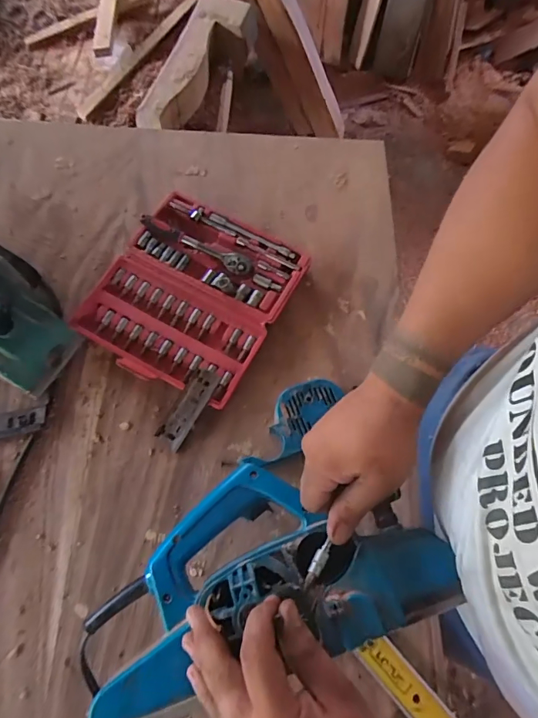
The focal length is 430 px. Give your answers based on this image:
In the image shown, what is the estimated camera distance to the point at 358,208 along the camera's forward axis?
0.713m

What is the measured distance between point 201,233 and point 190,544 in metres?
0.438

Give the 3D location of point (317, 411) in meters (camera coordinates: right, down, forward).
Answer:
(0.060, 0.065, 0.532)

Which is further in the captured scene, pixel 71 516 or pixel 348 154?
pixel 348 154

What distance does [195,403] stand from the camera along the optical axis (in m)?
0.546

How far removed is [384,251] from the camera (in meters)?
0.672

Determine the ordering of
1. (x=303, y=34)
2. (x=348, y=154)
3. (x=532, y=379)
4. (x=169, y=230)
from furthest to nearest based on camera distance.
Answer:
(x=303, y=34) > (x=348, y=154) > (x=169, y=230) > (x=532, y=379)

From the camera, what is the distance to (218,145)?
2.457 ft

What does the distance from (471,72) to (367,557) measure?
2.789 m

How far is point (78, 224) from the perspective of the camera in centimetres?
66.9

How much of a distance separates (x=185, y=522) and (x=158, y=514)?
0.378 ft

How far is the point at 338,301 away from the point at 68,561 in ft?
1.569

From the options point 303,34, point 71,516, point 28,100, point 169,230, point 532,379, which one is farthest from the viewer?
point 303,34

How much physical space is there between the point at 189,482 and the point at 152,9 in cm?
175.6

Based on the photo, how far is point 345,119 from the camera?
2109mm

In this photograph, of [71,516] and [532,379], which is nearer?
[532,379]

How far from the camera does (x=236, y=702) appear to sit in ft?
0.917

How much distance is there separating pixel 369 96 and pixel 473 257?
7.463 feet

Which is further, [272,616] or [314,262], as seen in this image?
[314,262]

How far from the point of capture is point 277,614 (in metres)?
0.302

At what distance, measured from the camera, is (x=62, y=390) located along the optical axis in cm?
56.4

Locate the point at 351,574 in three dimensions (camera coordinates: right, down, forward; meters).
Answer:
(0.068, 0.178, 0.354)

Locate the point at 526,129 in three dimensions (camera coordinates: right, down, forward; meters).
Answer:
(0.189, -0.169, 0.324)
